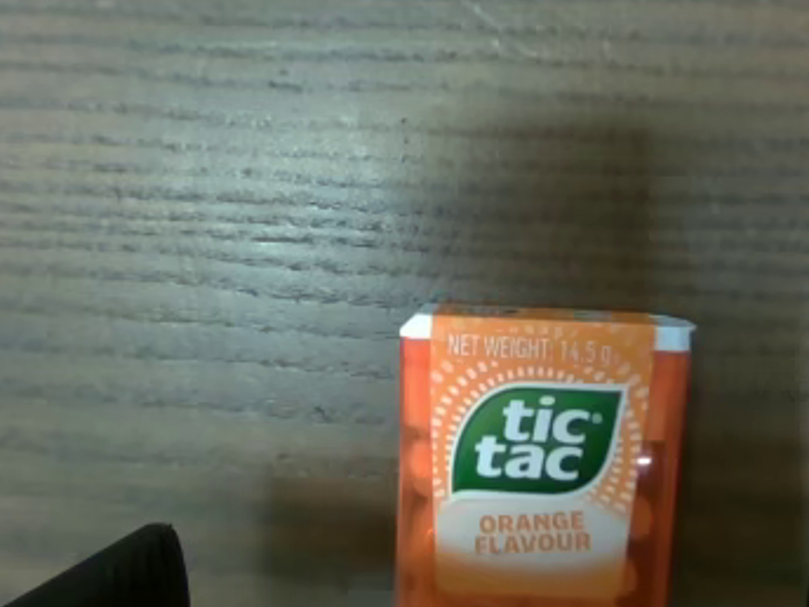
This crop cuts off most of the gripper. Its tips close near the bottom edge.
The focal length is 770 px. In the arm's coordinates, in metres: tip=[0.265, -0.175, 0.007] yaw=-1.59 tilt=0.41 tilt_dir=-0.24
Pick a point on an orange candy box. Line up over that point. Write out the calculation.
Orange candy box: pixel (530, 523)
Where the gripper would land: (484, 582)
Error right in the picture ≈ 0.005 m
Error up in the picture ≈ 0.010 m
Picture right, in the arm's axes = (cos(yaw), sin(yaw)) = (cos(-1.59), sin(-1.59)) = (-0.019, -1.000)
Picture up, in the arm's axes = (-sin(yaw), cos(yaw)) = (1.000, -0.019)
Move = error right × picture right + error up × picture up = 0.005 × (-0.019, -1.000) + 0.010 × (1.000, -0.019) = (0.010, -0.005) m
Target = tip + move = (0.265, -0.175) + (0.010, -0.005) = (0.275, -0.180) m
Distance to move = √(0.010² + (-0.005)²) = 0.011 m
Lined up already (within 0.02 m)? 0.011 < 0.02, so yes
